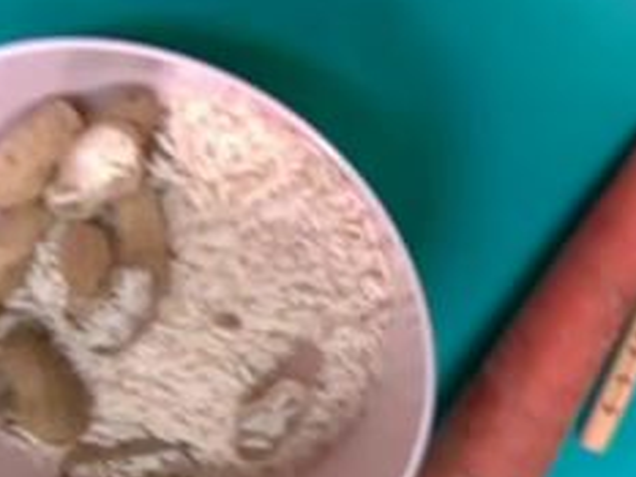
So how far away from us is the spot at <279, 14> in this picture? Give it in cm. 19.9 cm
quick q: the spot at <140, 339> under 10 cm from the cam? No
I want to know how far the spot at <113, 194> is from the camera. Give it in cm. 19.5 cm
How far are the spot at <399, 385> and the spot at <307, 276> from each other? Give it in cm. 3.2 cm
